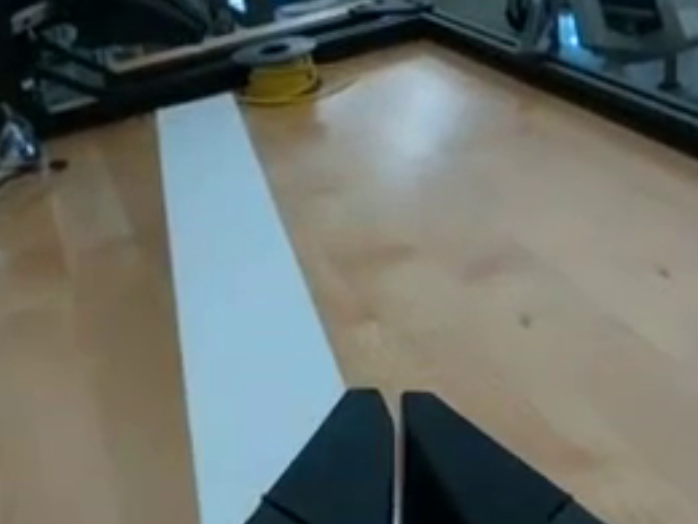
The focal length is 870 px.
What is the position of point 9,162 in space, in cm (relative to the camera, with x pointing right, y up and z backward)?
(-25.0, 7.3, -63.1)

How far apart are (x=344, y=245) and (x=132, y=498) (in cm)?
19.8

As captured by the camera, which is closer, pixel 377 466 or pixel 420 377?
pixel 377 466

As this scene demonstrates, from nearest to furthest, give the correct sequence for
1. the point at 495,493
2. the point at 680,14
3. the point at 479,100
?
the point at 495,493
the point at 479,100
the point at 680,14

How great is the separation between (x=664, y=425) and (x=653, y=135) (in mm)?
270

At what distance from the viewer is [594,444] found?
1.021ft

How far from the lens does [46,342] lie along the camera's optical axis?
0.43 m

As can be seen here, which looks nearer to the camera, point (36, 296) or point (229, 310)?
point (229, 310)

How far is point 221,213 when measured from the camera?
1.372ft

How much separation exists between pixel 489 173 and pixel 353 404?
1.448ft

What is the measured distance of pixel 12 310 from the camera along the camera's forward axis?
1.525 feet

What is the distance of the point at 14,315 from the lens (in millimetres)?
461

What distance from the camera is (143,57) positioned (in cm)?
79.5

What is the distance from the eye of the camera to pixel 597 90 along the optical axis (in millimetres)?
591

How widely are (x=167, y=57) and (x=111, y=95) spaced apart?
0.08m

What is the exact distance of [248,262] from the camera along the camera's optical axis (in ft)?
1.23

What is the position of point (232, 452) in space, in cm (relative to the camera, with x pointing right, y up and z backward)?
(-3.6, -5.8, -26.5)

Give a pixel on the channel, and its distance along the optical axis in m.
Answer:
(237, 331), 0.327 m
